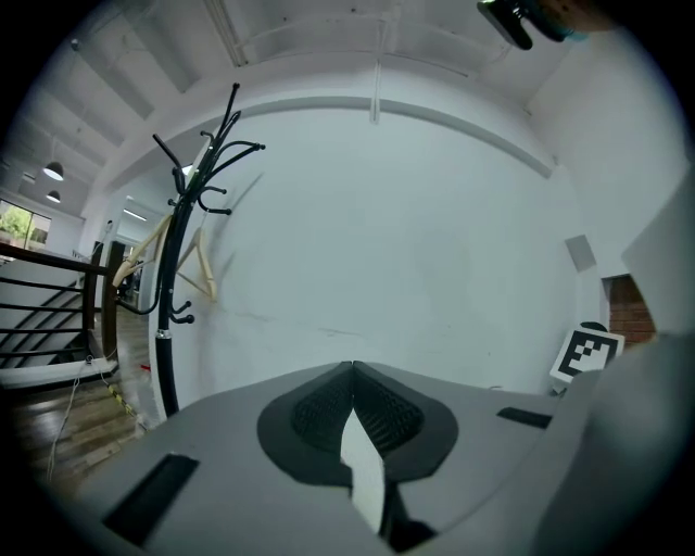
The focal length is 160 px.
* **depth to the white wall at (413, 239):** 20.9 in
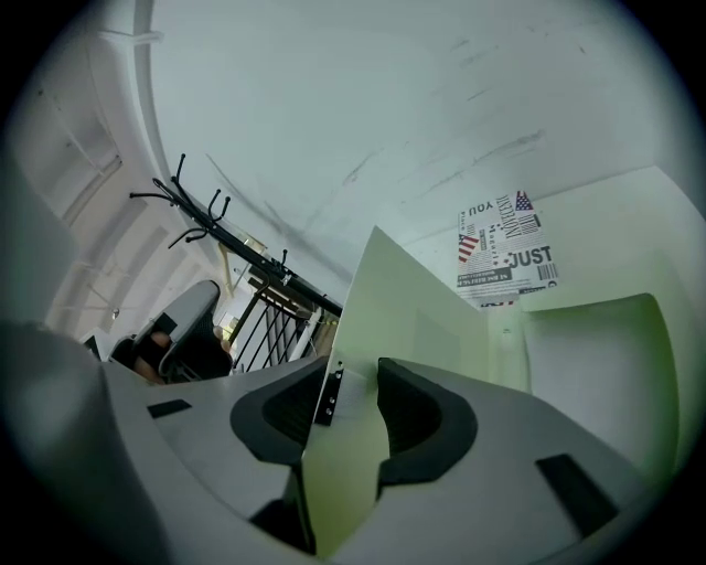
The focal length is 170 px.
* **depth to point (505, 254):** 9.0 in
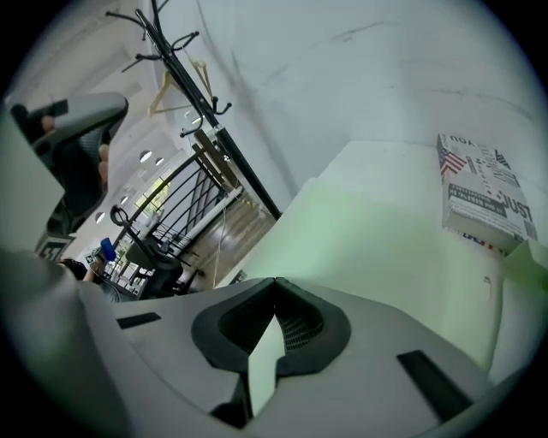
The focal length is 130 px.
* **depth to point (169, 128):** 101.4 in
